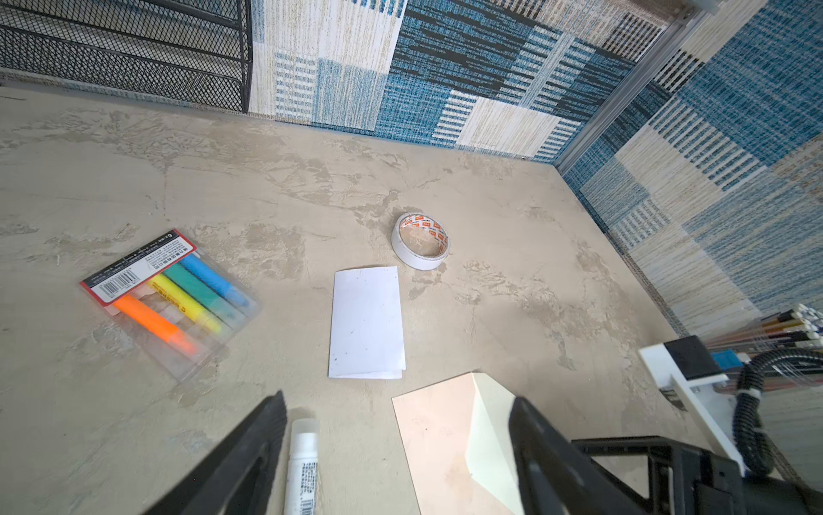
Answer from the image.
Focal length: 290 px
Q1. Moving the white glue stick at (301, 476) and the tape roll at (418, 262) only sideways so that one eclipses the other as seen from the camera, which does the eclipsing, the tape roll at (418, 262) or the white glue stick at (301, 476)?
A1. The white glue stick

Q2. Could a small rightward step, from the camera's view, help line the gripper up with the white glue stick at (301, 476)?
A2. No

Q3. If the tape roll at (418, 262) and the white glue stick at (301, 476) swapped places, would the tape roll at (418, 262) look smaller to the camera afterward?
A3. No

Q4. If the picture were flipped upside down, would the tape roll at (418, 262) be below the white glue stick at (301, 476)?
A4. Yes

